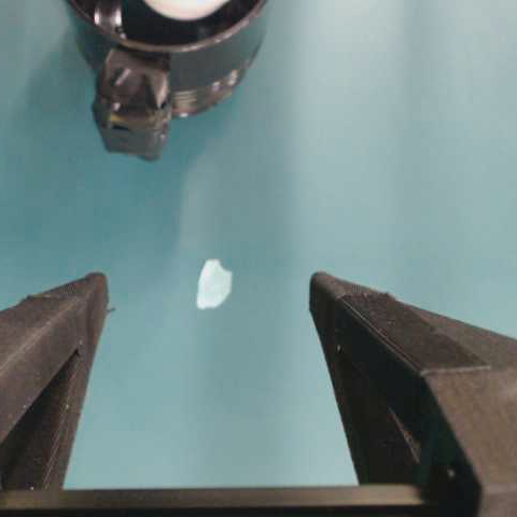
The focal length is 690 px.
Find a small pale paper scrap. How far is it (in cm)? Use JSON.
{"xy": [213, 283], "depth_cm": 25.8}
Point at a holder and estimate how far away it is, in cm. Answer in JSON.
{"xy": [178, 65], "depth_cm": 21.3}
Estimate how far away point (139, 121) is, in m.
0.200
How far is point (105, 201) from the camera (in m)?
0.260
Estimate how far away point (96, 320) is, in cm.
16.0
